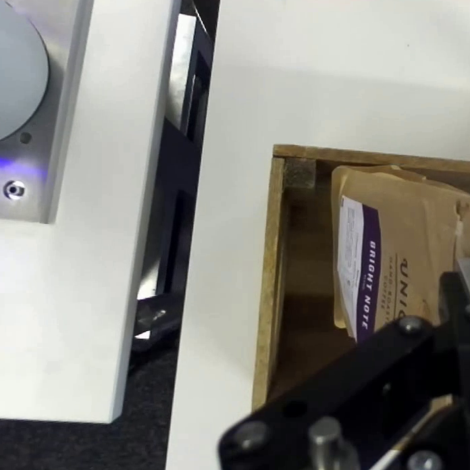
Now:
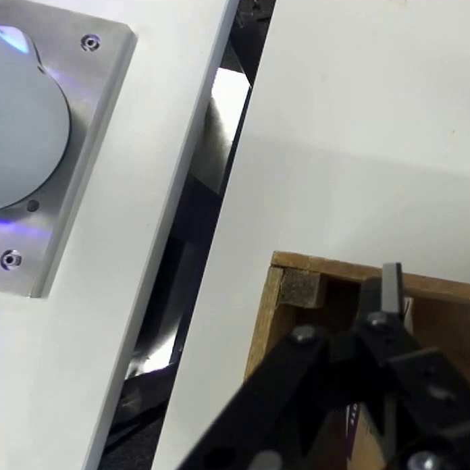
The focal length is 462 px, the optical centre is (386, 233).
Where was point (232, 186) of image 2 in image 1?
[213, 111]
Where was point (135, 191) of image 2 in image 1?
[121, 120]
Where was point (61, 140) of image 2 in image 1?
[42, 75]
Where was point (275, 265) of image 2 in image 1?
[276, 155]
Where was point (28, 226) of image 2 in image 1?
[25, 157]
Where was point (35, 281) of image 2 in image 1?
[41, 209]
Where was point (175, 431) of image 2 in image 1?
[193, 329]
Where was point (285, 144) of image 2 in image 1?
[256, 67]
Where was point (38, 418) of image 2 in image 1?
[66, 331]
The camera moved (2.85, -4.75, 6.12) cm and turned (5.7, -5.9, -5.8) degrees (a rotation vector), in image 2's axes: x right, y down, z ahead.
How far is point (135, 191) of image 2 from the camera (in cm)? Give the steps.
Same point in image 1: (121, 120)
Lens distortion: small
Without the rotation = (121, 120) rotated by (-5.7, 5.9, 5.8) degrees = (195, 150)
Parallax in x = 195 - 135 = 60 px
Pixels from centre = 195 - 386 = -191 px
Depth = (focal length * move right - pixels from centre * move ahead) / parallax = (462 * 2.85 - (-191) * 6.12) / 60 = (1316.7 - (-1168.92)) / 60 = 2485.62 / 60 = 41.4 cm
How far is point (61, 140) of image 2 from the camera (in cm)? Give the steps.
Same point in image 1: (42, 75)
Lens distortion: small
Without the rotation = (42, 75) rotated by (-5.7, 5.9, 5.8) degrees = (133, 105)
Parallax in x = 133 - 61 = 72 px
Pixels from centre = 133 - 386 = -253 px
Depth = (focal length * move right - pixels from centre * move ahead) / parallax = (462 * 2.85 - (-253) * 6.12) / 72 = (1316.7 - (-1548.36)) / 72 = 2865.06 / 72 = 39.8 cm
